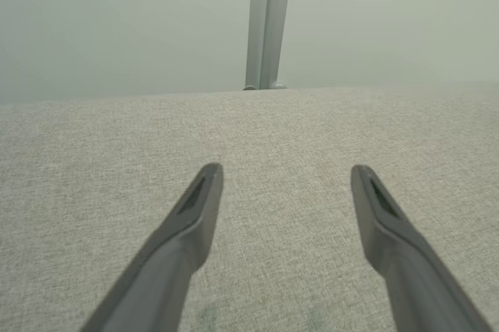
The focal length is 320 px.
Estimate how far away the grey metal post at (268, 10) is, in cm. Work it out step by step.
Actual size ≈ 7.0 cm
Edge pixels: (250, 9), (285, 12)
Apparent size = sqrt((285 - 250)^2 + (12 - 9)^2) = 35 px
Depth = focal length * actual size / apparent size = 320 * 7.0 / 35 = 64.0 cm
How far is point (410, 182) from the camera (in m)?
0.232
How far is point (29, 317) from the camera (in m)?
0.128
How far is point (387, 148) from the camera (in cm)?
26.9
